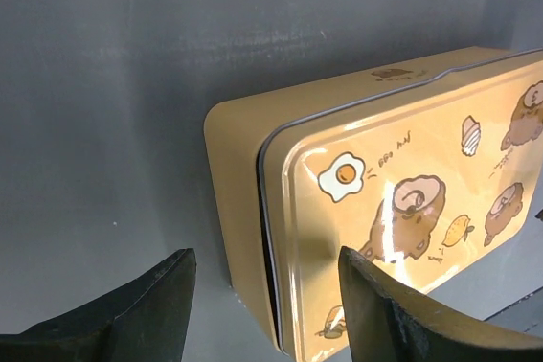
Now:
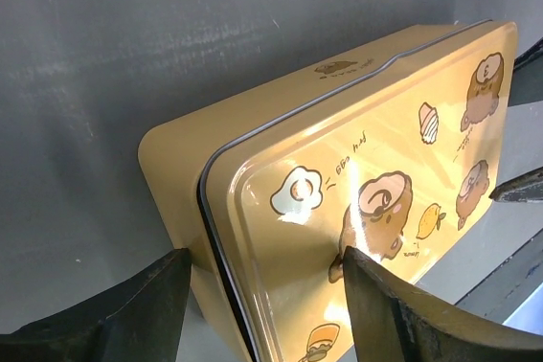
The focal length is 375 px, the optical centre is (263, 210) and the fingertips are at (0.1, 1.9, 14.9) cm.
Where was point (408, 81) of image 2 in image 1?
[457, 94]
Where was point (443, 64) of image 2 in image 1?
[493, 83]
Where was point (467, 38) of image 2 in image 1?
[520, 63]
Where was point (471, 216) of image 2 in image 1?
[499, 236]
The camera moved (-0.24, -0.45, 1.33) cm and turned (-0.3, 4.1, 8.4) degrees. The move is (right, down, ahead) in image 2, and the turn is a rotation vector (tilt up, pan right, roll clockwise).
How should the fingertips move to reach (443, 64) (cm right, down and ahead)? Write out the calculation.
In image 1: (493, 83)
Lens distortion: small
Without the rotation = (493, 83) rotated by (0.3, -4.1, -8.4) degrees = (438, 56)
Shift in y = 56 - 64 = -8 px, too small to triangulate
Depth: about 15.6 cm
Right of the camera = (x - centre x) * depth / focal length = (443 - 263) * 15.6 / 375 = 7.5 cm
Down from the camera = (y - centre y) * depth / focal length = (64 - 210) * 15.6 / 375 = -6.1 cm
Offset = (right, down, depth) - fingertips = (7.5, -6.1, 15.6) - (0.1, 1.9, 14.9) = (7.4, -8.0, 0.7) cm
Would closing now pinch that exact spot? no
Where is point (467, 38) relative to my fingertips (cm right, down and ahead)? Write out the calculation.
In image 1: (520, 63)
Lens distortion: small
Without the rotation = (520, 63) rotated by (0.3, -4.1, -8.4) degrees = (460, 34)
Shift in x = 460 - 467 = -7 px, too small to triangulate
Depth: about 17.0 cm
Right of the camera: about 9.4 cm
Down from the camera: about -7.9 cm
Offset = (right, down, depth) - fingertips = (9.4, -7.9, 17.0) - (0.1, 1.9, 14.9) = (9.3, -9.8, 2.1) cm
Would closing now pinch that exact spot? no
